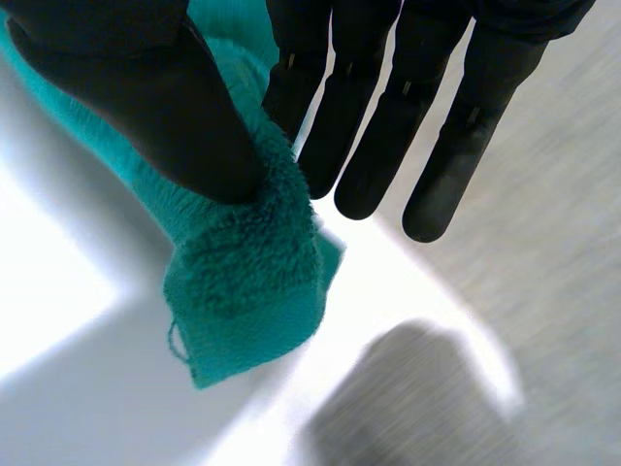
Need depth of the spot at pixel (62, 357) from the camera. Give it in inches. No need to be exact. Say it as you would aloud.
Seven inches

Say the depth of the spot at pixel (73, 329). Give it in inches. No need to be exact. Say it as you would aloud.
Seven inches

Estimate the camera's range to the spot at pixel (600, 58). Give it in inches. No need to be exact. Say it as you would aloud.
Seventeen inches

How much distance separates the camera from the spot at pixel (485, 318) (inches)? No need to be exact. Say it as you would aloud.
Twenty-two inches

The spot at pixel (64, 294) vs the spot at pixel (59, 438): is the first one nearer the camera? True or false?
False

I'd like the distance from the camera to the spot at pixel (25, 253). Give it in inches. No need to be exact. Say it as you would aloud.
Eight inches

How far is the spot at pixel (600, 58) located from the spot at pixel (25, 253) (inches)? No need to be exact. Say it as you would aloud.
Twenty-three inches

